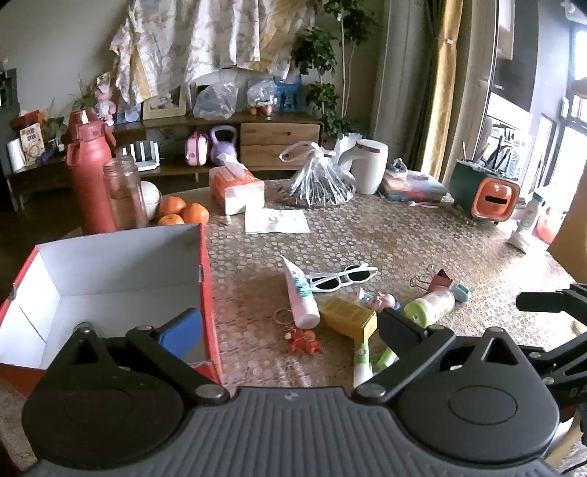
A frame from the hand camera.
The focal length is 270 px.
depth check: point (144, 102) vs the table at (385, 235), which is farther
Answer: Point (144, 102)
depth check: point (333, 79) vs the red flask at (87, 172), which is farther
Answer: Point (333, 79)
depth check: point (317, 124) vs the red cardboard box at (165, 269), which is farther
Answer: Point (317, 124)
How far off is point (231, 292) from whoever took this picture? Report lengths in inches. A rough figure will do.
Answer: Around 16 inches
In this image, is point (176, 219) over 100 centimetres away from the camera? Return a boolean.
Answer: False
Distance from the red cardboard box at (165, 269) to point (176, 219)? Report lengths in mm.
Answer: Around 145 millimetres
